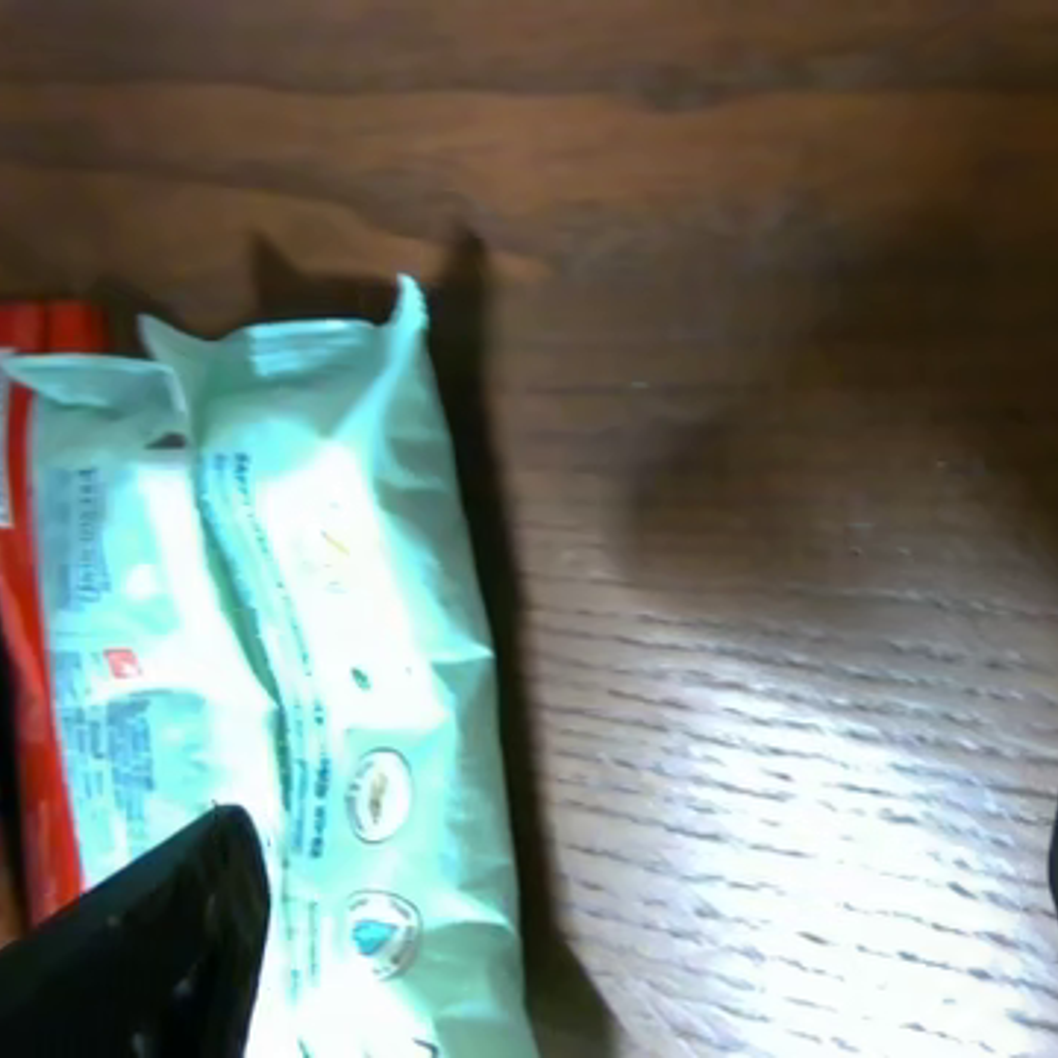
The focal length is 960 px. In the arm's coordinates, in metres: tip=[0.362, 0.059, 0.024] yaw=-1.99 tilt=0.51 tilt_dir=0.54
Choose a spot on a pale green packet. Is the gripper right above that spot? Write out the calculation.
Pale green packet: at (327, 456)
Going straight down, the gripper lands at: (747, 752)
Offset right in the image ≈ -0.050 m
Offset up in the image ≈ 0.039 m
Image right, in the arm's axes = (cos(yaw), sin(yaw)) = (cos(-1.99), sin(-1.99)) = (-0.407, -0.913)
Image up, in the arm's axes = (-sin(yaw), cos(yaw)) = (0.913, -0.407)
Move = offset right * image right + offset up * image up = -0.050 * (-0.407, -0.913) + 0.039 * (0.913, -0.407) = (0.056, 0.030) m
Target = tip + move = (0.362, 0.059) + (0.056, 0.030) = (0.418, 0.089) m
Distance to move = sqrt(0.056^2 + 0.030^2) = 0.064 m
Lined up (within 0.02 m)? 0.064 >= 0.02, so no
